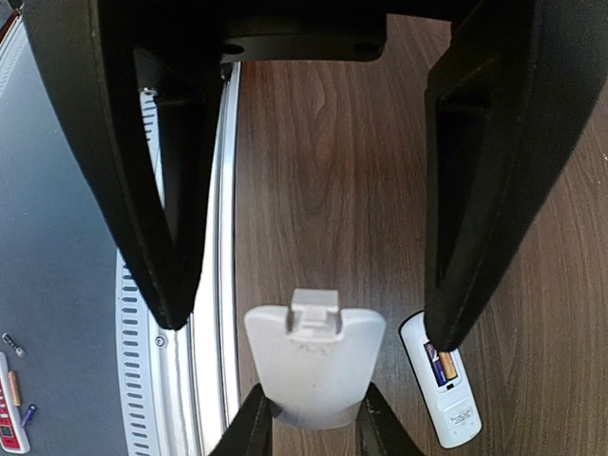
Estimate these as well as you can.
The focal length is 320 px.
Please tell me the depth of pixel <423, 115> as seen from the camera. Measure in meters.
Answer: 0.339 meters
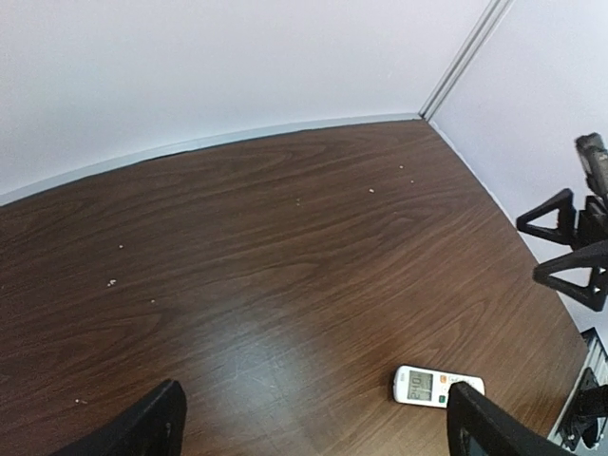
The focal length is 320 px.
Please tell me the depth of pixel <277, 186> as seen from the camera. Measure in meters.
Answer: 0.471 meters
